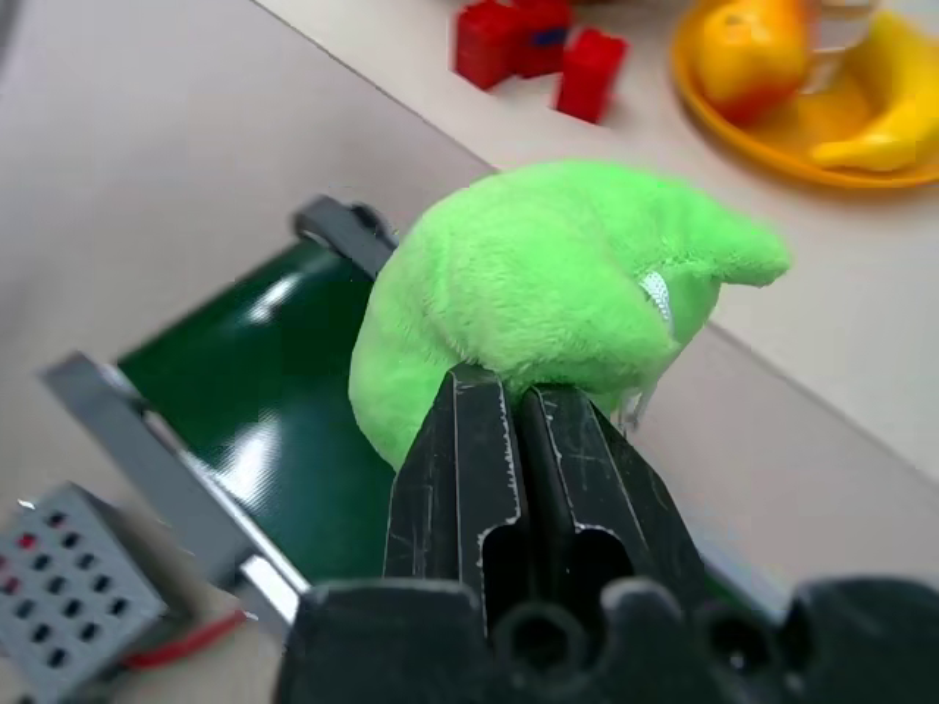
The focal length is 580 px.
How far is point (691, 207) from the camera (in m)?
0.114
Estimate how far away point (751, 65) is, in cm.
31.7
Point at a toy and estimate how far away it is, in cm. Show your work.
Location: (594, 57)
Endpoints: (564, 65), (612, 83)
Apparent size = √((612 − 564)² + (83 − 65)²) = 51 px
True size ≈ 3.0 cm
Distance from the camera = focal length × true size / apparent size = 580 × 3.0 / 51 = 34.1 cm
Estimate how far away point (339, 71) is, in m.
0.367
